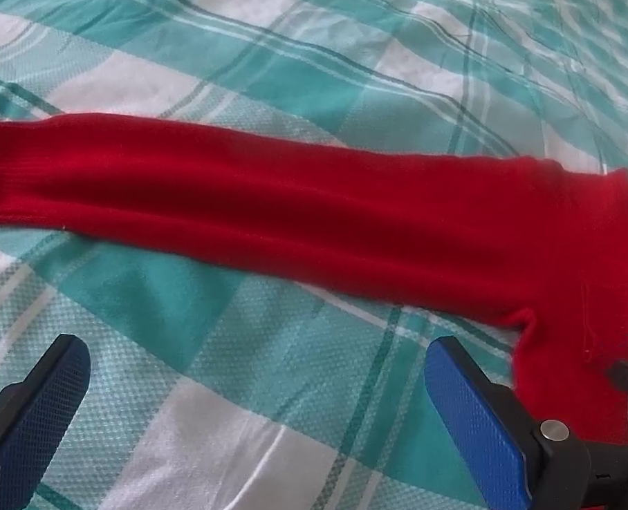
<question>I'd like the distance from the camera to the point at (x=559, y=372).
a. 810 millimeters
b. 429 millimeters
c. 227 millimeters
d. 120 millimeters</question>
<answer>c</answer>
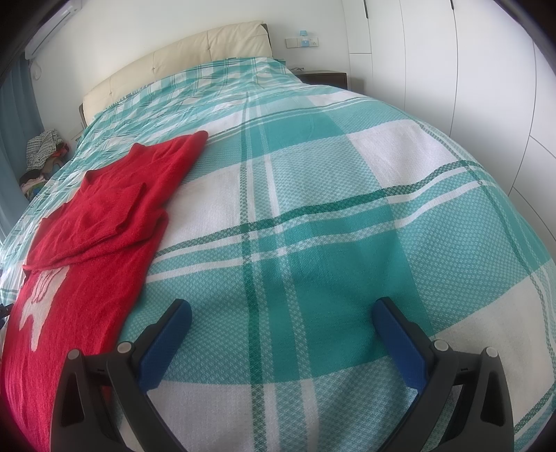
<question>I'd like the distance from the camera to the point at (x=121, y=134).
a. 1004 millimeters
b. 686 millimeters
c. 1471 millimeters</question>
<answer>b</answer>
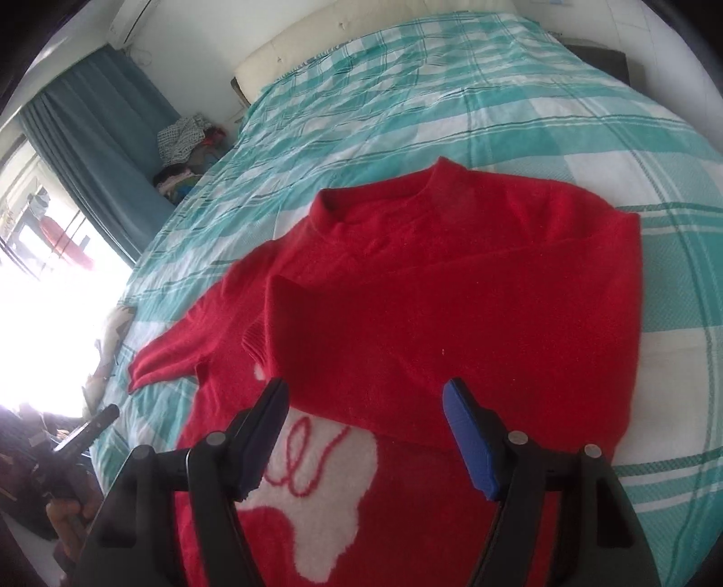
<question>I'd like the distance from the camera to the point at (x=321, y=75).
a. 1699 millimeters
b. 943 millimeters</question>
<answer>b</answer>
